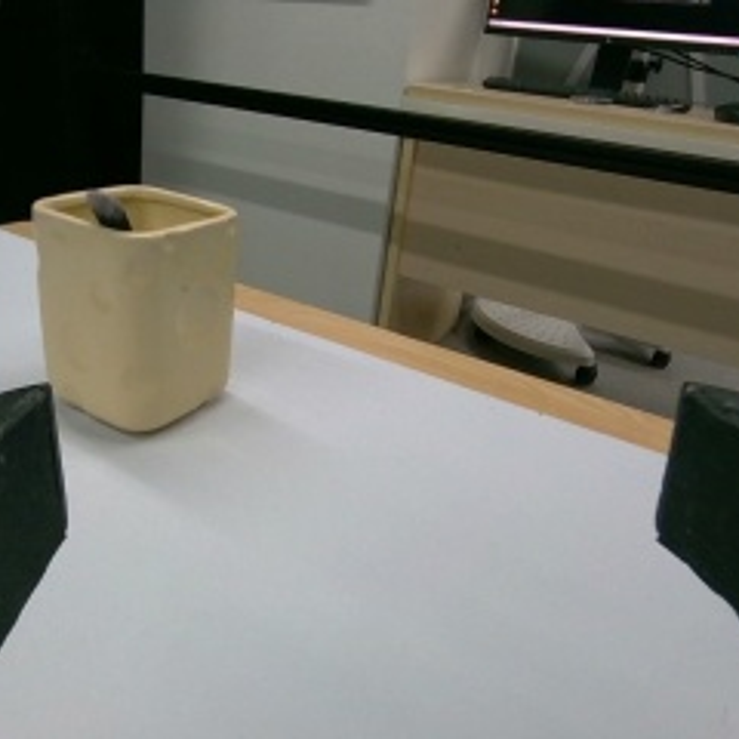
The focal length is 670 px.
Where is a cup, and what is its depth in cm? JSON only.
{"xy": [133, 303], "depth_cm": 30.6}
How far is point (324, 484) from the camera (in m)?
0.32
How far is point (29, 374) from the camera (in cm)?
39.6
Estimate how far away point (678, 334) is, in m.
1.31
